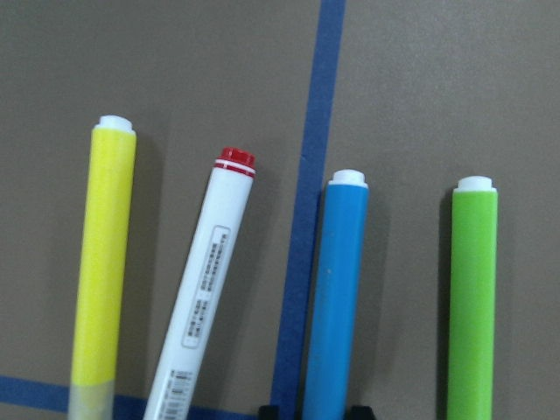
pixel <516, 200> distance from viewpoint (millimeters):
160
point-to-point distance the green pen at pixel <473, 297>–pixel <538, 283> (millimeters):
34
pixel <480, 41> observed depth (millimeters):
163
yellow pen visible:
YES
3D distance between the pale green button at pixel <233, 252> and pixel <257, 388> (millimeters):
Pale green button not found
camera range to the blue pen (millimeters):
144
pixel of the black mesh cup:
No black mesh cup visible
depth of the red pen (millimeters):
143
